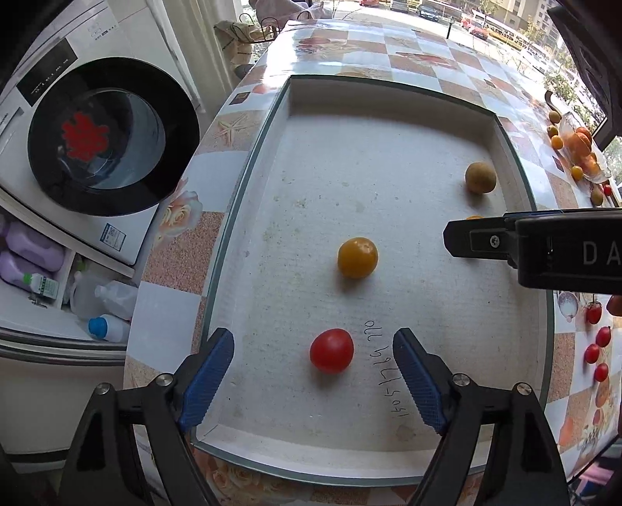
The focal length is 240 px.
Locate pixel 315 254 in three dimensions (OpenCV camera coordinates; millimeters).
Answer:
(2, -7, 150)

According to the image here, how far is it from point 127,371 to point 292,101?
0.922 feet

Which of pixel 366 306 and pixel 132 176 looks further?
pixel 132 176

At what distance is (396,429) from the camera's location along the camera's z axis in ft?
0.37

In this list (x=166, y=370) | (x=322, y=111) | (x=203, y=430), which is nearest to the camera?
(x=203, y=430)

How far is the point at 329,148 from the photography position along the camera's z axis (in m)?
0.18

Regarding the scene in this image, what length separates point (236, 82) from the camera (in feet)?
2.53

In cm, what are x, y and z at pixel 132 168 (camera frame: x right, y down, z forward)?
(-54.4, -29.3, 52.7)

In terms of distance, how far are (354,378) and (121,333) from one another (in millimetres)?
712

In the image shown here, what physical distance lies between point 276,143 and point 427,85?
21.8cm

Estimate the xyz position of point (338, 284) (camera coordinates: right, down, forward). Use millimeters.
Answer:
(15, 11, 142)

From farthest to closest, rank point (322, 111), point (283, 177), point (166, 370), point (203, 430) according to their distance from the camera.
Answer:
point (322, 111), point (283, 177), point (166, 370), point (203, 430)

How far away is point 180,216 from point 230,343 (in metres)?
0.12

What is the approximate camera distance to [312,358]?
11.4cm

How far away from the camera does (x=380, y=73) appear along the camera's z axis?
0.732 ft

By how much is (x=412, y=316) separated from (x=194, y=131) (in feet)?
1.78

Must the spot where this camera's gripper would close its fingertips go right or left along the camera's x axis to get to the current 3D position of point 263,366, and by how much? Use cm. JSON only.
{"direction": "left", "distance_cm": 2.9}

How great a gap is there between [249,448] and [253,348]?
0.202ft

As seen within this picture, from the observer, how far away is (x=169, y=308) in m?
0.15

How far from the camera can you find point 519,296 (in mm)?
131

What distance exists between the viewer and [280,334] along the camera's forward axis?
0.446 ft

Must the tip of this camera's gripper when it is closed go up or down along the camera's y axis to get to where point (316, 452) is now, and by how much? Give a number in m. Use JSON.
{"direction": "down", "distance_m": 0.074}

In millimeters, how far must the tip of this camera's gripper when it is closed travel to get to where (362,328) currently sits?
29

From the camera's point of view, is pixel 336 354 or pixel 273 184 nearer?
pixel 336 354

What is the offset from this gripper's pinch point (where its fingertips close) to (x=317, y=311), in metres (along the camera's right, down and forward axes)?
(0.002, -0.009, 0.008)

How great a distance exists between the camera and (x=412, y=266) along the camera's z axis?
0.467ft
